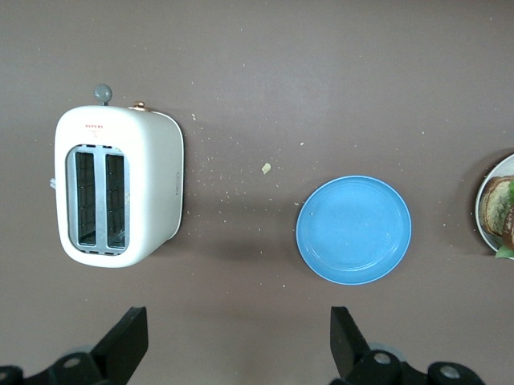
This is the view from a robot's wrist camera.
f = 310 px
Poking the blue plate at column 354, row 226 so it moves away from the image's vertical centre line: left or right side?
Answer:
left
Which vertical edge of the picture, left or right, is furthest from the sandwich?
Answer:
left
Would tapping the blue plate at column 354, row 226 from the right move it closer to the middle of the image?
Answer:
yes
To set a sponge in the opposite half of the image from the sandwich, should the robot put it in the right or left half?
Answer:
left
